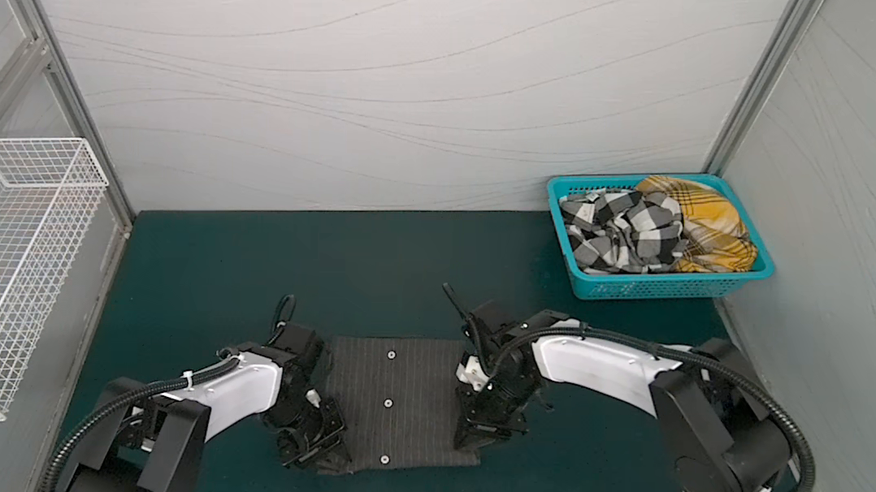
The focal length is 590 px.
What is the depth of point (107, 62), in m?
1.002
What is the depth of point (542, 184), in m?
1.195
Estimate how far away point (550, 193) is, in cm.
115.0
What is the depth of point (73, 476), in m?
0.479
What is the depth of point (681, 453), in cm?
52.4
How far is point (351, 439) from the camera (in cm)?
90.5
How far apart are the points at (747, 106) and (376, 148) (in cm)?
67.2
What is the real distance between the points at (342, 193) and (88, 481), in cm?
83.5
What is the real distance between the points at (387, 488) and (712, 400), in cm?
49.3
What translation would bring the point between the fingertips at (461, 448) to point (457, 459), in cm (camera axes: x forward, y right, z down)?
-2.8, -1.0, 0.7
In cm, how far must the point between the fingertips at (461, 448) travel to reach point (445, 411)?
6.1
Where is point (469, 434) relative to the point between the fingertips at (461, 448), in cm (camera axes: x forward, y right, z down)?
-8.2, 0.0, -4.4
